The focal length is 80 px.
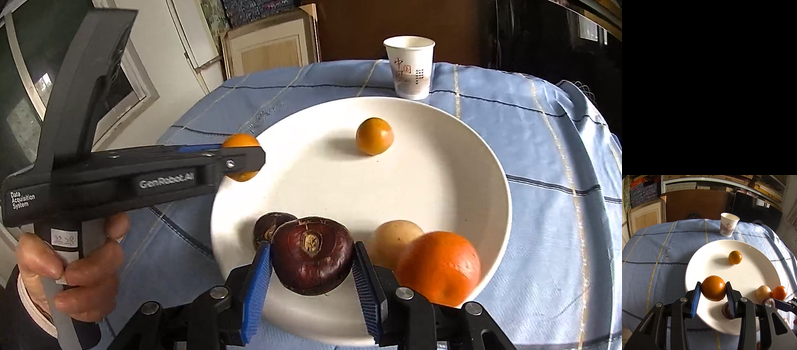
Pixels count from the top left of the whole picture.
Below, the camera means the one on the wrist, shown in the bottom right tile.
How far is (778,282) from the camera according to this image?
0.565 ft

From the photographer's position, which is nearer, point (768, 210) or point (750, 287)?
point (750, 287)

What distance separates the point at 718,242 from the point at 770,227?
1.423 metres

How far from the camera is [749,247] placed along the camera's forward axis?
246 millimetres

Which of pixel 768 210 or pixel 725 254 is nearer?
pixel 725 254

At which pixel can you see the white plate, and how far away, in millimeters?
(741,245), 250 millimeters

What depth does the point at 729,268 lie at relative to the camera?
220 mm

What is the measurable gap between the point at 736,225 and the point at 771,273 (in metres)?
0.292

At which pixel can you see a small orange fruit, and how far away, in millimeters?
(713, 288), 102 millimeters

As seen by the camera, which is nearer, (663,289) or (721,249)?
(663,289)

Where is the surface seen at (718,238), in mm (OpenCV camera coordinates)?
(34, -91, 308)

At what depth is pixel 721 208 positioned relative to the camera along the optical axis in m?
0.933

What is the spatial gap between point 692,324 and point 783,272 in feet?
1.204

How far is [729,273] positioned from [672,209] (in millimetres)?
1084

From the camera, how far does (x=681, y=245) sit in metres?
0.265

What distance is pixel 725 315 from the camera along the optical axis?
0.422ft

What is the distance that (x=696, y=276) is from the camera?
0.179 meters

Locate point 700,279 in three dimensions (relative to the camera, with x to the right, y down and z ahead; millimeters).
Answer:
(-21, 38, 184)

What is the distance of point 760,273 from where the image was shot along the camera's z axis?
22.0 cm
